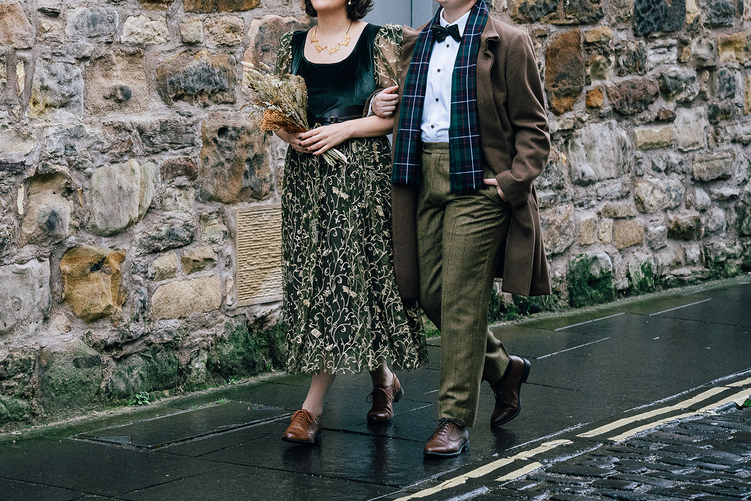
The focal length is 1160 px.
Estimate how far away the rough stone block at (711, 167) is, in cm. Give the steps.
Opposite edges: (692, 169), (733, 163)
Real size ≈ 29.2 cm
Size in the image = √((733 - 692)² + (169 - 163)²) = 41 px
Depth = focal length · real size / size in the image = 1160 · 29.2 / 41 = 826.1 cm
